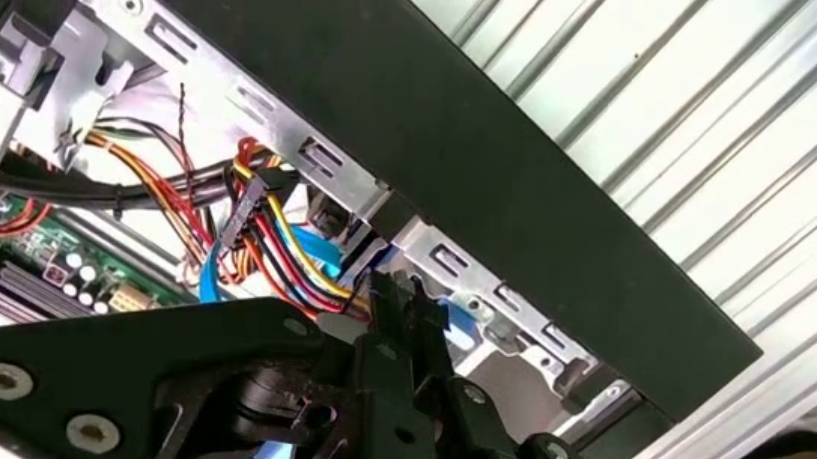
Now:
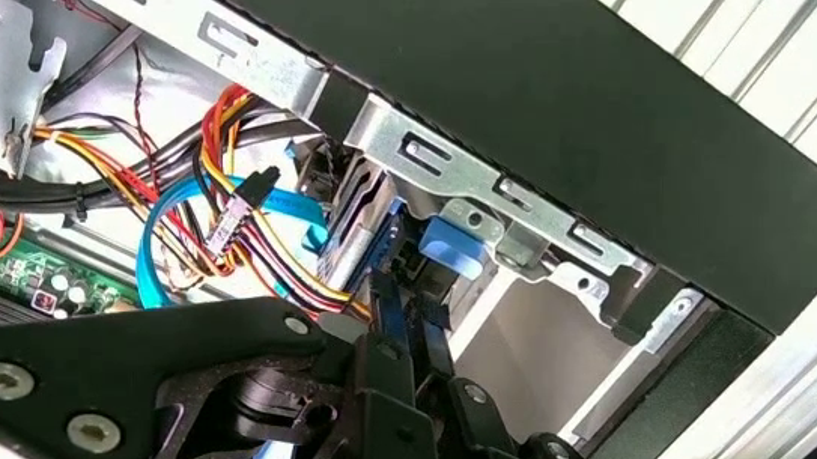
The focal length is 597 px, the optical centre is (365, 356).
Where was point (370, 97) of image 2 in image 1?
[417, 215]
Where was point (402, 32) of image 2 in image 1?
[451, 178]
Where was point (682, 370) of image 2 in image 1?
[606, 439]
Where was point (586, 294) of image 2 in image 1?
[546, 370]
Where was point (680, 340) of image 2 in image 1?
[609, 416]
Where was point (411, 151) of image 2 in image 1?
[439, 256]
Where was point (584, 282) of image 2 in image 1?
[546, 361]
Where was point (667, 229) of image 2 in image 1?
[613, 340]
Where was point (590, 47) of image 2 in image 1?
[582, 211]
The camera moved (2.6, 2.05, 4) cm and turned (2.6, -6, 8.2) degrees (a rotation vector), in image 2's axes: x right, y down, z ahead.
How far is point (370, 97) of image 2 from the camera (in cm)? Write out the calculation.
Match in image 1: (417, 215)
Lens distortion: small
Corrected for the turn = (417, 215) rotated by (-2.6, 6, -8.2) degrees = (461, 231)
Disparity in y = 231 - 97 = 134 px
Pixels from centre = 231 - 356 = -125 px
Depth = (focal length * move down - pixels from centre * move ahead) / disparity = (597 * 2.05 - (-125) * 4) / 134 = (1223.85 - (-500)) / 134 = 1723.85 / 134 = 12.9 cm
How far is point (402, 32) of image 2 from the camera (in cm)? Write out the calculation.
Match in image 1: (451, 178)
Lens distortion: small
Corrected for the turn = (451, 178) rotated by (-2.6, 6, -8.2) degrees = (490, 189)
Disparity in y = 189 - 32 = 157 px
Pixels from centre = 189 - 356 = -167 px
Depth = (focal length * move down - pixels from centre * move ahead) / disparity = (597 * 2.05 - (-167) * 4) / 157 = (1223.85 - (-668)) / 157 = 1891.85 / 157 = 12.0 cm
